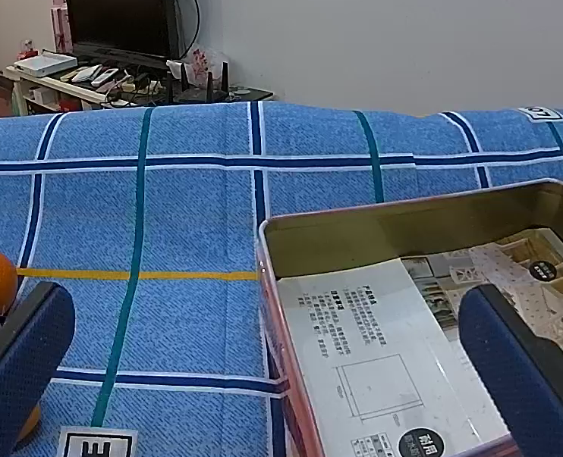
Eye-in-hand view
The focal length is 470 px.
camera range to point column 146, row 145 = 31 centimetres
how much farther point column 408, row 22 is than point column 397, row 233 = 91 centimetres
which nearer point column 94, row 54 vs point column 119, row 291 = point column 119, row 291
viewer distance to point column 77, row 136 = 31 centimetres
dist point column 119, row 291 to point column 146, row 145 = 10 centimetres
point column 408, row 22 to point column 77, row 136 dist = 112 centimetres
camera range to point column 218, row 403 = 20 centimetres
